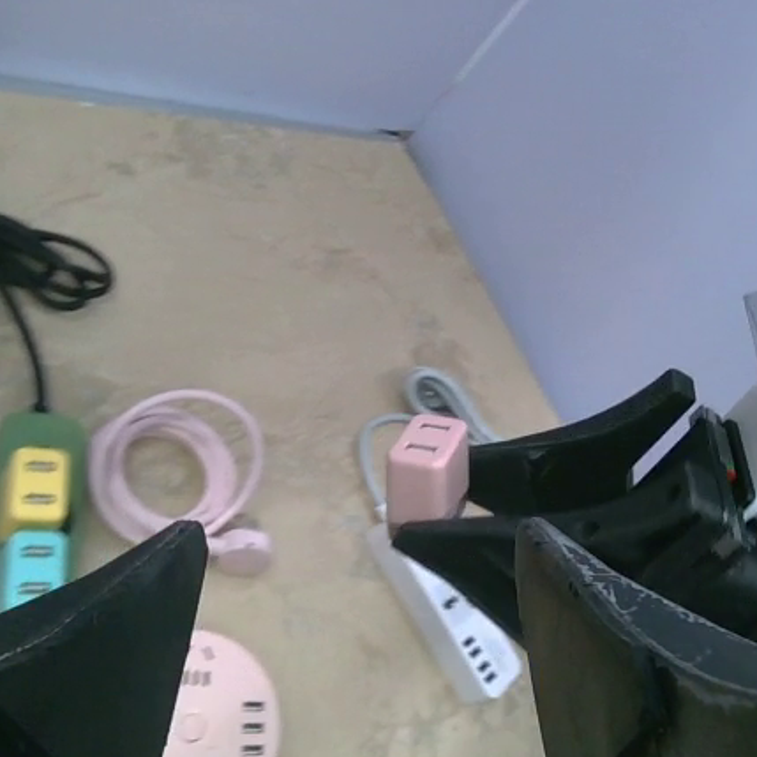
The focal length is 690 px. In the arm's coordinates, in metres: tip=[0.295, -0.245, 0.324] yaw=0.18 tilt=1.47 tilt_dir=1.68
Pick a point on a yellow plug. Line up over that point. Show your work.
Yellow plug: at (37, 475)
Where the gripper would land: (37, 748)
Error right in the image: about -0.047 m
Error up in the image: about 0.112 m
Image right, in the arm's axes = (cos(yaw), sin(yaw)) = (cos(0.18), sin(0.18)) = (0.984, 0.179)
Image up, in the arm's axes = (-sin(yaw), cos(yaw)) = (-0.179, 0.984)
Move = error right * image right + error up * image up = -0.047 * (0.984, 0.179) + 0.112 * (-0.179, 0.984) = (-0.066, 0.102) m
New position = tip + move = (0.295, -0.245) + (-0.066, 0.102) = (0.229, -0.143) m
Length of the move = sqrt((-0.066)^2 + 0.102^2) = 0.121 m
Lined up before moving (within 0.02 m)? 0.121 >= 0.02, so no
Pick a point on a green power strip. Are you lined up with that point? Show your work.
Green power strip: at (29, 429)
Where the gripper would land: (37, 748)
Error right in the image: about -0.056 m
Error up in the image: about 0.162 m
Image right, in the arm's axes = (cos(yaw), sin(yaw)) = (cos(0.18), sin(0.18)) = (0.984, 0.179)
Image up, in the arm's axes = (-sin(yaw), cos(yaw)) = (-0.179, 0.984)
Move = error right * image right + error up * image up = -0.056 * (0.984, 0.179) + 0.162 * (-0.179, 0.984) = (-0.084, 0.149) m
New position = tip + move = (0.295, -0.245) + (-0.084, 0.149) = (0.211, -0.096) m
Length of the move = sqrt((-0.084)^2 + 0.149^2) = 0.171 m
Lined up (within 0.02 m)? 0.171 >= 0.02, so no
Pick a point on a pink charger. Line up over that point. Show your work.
Pink charger: at (429, 457)
Where the gripper would land: (37, 748)
Error right in the image: about 0.075 m
Error up in the image: about 0.080 m
Image right, in the arm's axes = (cos(yaw), sin(yaw)) = (cos(0.18), sin(0.18)) = (0.984, 0.179)
Image up, in the arm's axes = (-sin(yaw), cos(yaw)) = (-0.179, 0.984)
Move = error right * image right + error up * image up = 0.075 * (0.984, 0.179) + 0.080 * (-0.179, 0.984) = (0.059, 0.092) m
New position = tip + move = (0.295, -0.245) + (0.059, 0.092) = (0.354, -0.153) m
Length of the move = sqrt(0.059^2 + 0.092^2) = 0.109 m
Lined up before moving (within 0.02 m)? 0.109 >= 0.02, so no
